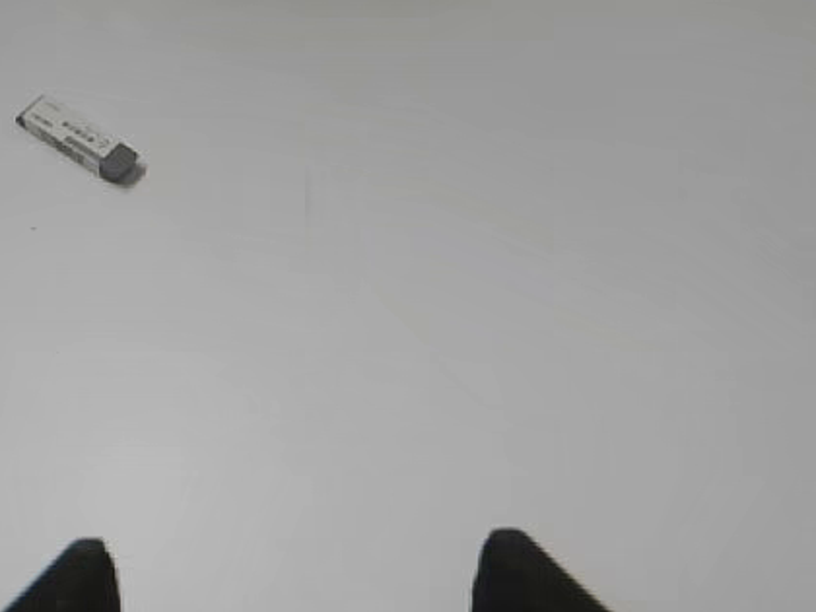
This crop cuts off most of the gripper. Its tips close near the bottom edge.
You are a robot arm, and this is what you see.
lateral delta fingertips to the eraser
I need it in cm.
10.4 cm to the left.

How far forward is the eraser, measured from the fingertips along where the gripper points in cm?
33.7 cm.

